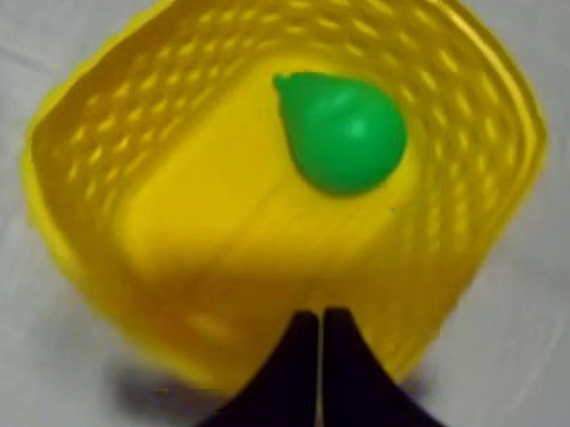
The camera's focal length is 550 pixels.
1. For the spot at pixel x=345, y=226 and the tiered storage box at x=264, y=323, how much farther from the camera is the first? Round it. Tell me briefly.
I can't spot any tiered storage box.
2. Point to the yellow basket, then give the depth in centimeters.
x=94, y=207, 27 centimetres
